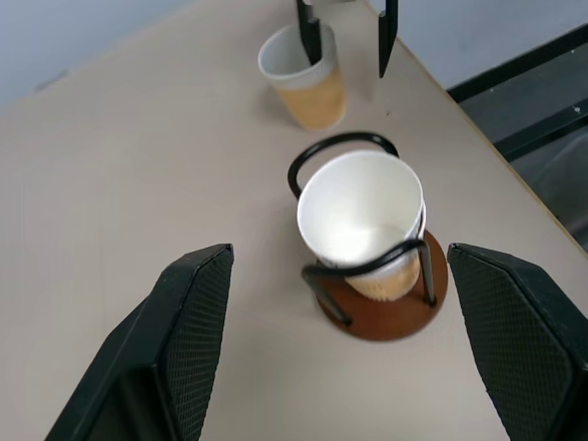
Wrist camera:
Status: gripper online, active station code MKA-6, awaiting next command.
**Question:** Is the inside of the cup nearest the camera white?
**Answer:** Yes, the inside of the nearest cup is white.

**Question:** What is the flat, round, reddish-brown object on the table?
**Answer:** It is a round base, like a coaster, with black curved pieces above it.

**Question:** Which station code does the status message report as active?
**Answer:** MKA-6

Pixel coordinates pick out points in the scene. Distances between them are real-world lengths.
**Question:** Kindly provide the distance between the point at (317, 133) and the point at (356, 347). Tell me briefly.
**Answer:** Best guess: 20.7 cm.

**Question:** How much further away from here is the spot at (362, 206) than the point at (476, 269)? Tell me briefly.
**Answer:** By about 18.6 cm.

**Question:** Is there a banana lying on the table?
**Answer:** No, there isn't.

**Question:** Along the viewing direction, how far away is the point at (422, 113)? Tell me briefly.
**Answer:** I'd estimate 36.5 cm.

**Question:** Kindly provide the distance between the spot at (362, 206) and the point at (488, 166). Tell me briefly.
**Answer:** It comes to 12.7 cm.

